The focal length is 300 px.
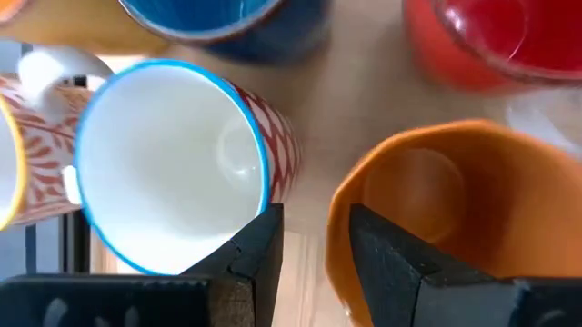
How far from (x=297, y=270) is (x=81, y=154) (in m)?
0.20

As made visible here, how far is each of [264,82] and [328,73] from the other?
0.146 feet

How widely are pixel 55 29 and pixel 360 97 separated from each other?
0.539 feet

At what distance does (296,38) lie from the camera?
0.14 metres

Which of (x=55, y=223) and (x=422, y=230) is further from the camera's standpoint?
(x=55, y=223)

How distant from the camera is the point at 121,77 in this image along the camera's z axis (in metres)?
0.10

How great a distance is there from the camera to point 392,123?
18.5 centimetres

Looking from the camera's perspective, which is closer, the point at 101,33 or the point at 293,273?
the point at 101,33

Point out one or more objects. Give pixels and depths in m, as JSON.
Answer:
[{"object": "plain orange mug", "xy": [455, 209], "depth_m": 0.176}]

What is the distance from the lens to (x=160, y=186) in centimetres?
13.2

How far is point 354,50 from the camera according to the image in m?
0.18

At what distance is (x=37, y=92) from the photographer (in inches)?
4.88

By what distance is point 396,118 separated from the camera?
7.22 inches

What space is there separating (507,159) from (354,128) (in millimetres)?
94

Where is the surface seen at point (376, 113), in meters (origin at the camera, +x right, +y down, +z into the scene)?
(0.053, -0.033, 0.186)

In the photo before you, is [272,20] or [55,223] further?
[55,223]

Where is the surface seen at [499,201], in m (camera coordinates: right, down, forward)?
(0.095, 0.016, 0.134)

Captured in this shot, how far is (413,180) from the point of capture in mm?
178
